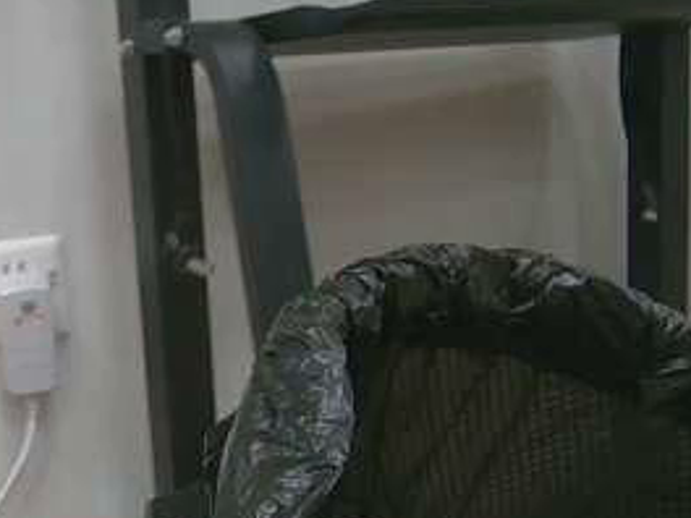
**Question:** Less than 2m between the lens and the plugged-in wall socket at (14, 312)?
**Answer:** yes

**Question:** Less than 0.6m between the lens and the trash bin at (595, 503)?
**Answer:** yes

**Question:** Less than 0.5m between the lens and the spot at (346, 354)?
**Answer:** yes

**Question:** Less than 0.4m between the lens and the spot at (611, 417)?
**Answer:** yes

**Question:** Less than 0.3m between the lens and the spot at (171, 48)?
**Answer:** no

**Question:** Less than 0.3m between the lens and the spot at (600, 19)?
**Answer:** no

